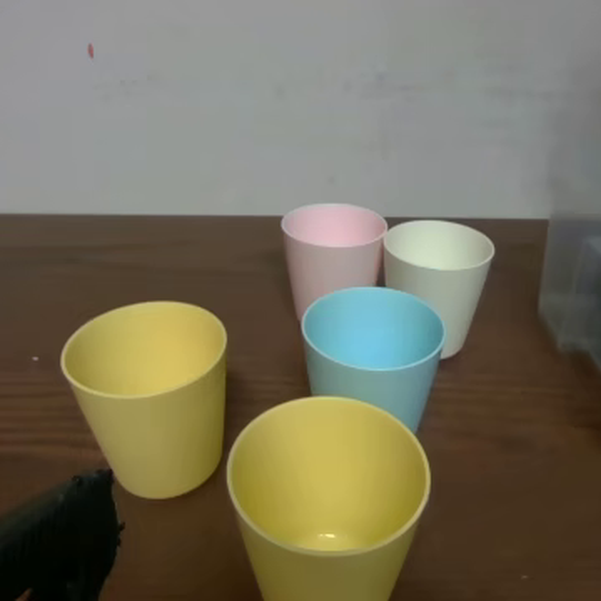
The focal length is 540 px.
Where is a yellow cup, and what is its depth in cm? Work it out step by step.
Position in the image: (144, 359)
Edge pixels: (144, 303), (144, 496)
Span in pixels = 496 − 303 = 193 px
Physical span ≈ 10.0 cm
Depth = focal length × physical span ÷ span in pixels = 540 × 10.0 ÷ 193 = 28.0 cm
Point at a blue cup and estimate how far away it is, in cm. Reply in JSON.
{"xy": [373, 333], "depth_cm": 32.2}
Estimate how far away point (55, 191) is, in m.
0.569
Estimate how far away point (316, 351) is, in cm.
26.6
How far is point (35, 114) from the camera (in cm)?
52.7
